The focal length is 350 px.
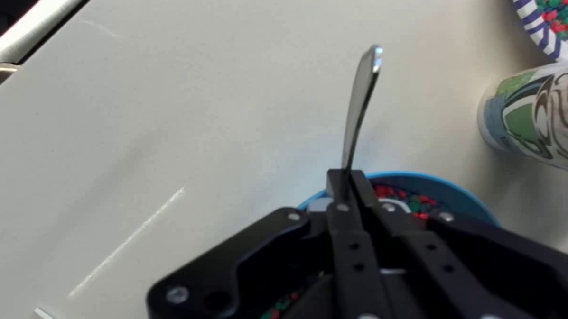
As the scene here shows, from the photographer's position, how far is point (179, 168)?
228mm

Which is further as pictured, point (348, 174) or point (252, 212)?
point (252, 212)

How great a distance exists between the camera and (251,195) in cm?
24.0

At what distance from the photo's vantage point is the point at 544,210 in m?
0.29

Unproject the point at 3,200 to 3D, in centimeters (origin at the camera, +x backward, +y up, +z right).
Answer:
(-21.2, -2.5, -17.2)

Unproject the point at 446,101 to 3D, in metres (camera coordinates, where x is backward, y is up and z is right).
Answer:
(-0.255, 0.042, 0.118)

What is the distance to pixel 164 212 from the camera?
231 mm

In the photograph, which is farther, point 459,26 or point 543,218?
point 543,218

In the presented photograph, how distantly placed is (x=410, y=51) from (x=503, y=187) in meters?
0.13

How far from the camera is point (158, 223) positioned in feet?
0.76

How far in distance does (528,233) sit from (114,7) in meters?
0.35

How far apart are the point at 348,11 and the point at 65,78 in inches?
7.12

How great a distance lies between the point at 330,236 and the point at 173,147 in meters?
0.15

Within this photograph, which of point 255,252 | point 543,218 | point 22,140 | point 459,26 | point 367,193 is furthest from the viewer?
point 543,218

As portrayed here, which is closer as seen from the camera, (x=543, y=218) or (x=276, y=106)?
(x=276, y=106)

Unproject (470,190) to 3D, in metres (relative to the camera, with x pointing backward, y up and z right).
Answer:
(-0.272, -0.024, 0.145)

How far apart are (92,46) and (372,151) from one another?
193 millimetres

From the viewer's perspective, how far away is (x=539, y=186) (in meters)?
0.28

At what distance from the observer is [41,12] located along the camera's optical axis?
20.3cm

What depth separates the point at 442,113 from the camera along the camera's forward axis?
0.26 meters

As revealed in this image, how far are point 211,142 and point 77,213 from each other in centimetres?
9.6

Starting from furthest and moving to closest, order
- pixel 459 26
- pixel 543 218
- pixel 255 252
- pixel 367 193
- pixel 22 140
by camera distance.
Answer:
pixel 543 218 → pixel 459 26 → pixel 22 140 → pixel 367 193 → pixel 255 252

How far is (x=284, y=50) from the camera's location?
0.23 meters
